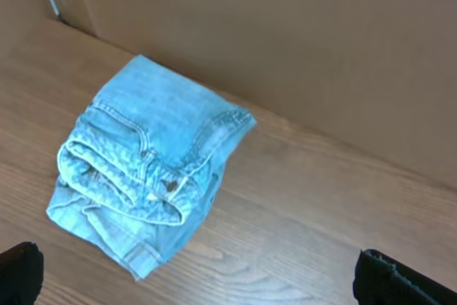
> Do you know how far the fingertips are from the denim located at (160, 132), in inches? Return JSON.
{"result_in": 15}
